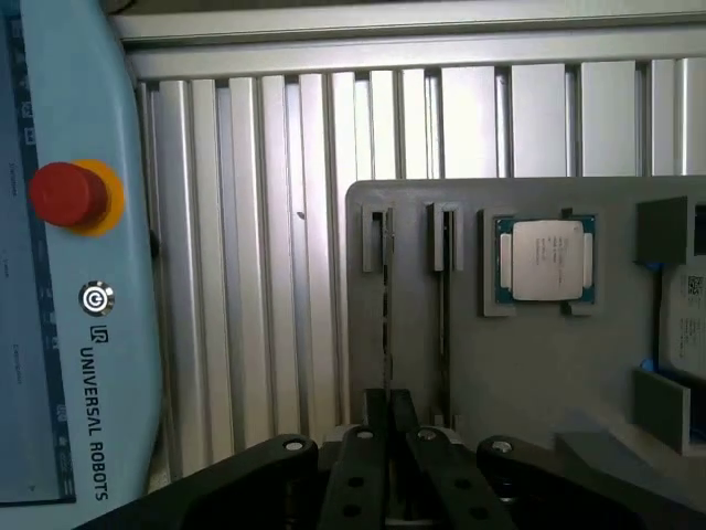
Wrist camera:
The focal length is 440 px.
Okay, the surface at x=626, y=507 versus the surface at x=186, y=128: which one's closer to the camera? Comparing how far the surface at x=626, y=507 and the surface at x=186, y=128 are from the camera, the nearer is the surface at x=626, y=507.
